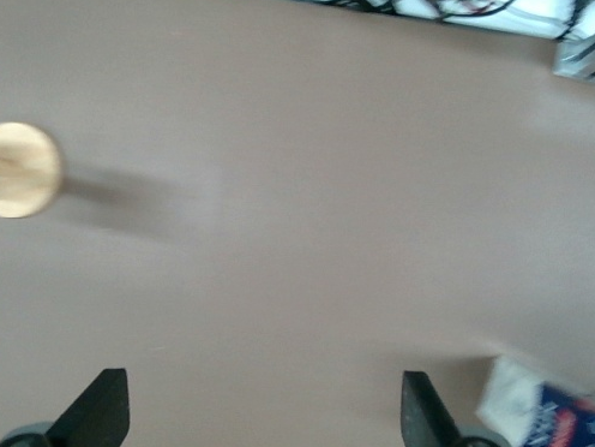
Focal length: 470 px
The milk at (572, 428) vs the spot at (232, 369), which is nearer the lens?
milk at (572, 428)
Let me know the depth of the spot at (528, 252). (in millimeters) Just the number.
556
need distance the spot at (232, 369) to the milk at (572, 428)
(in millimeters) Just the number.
375
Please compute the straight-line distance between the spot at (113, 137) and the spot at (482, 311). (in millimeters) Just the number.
509
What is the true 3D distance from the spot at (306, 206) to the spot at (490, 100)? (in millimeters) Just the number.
258
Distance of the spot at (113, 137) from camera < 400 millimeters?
No.
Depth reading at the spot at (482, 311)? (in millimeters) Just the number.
557
